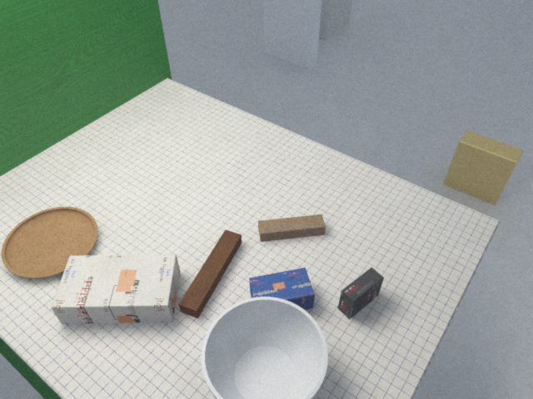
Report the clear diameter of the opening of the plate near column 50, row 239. around 122 mm
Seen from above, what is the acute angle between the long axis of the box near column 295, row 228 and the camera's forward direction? around 83 deg
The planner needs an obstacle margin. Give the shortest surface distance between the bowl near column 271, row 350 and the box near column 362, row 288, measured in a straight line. around 62 mm
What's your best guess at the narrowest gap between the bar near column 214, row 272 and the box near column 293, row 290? around 44 mm
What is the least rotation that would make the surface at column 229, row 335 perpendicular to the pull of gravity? around 61 deg
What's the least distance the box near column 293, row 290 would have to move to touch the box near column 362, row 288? around 31 mm
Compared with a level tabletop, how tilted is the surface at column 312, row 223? around 1 deg
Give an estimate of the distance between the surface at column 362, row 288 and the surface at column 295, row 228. around 141 mm
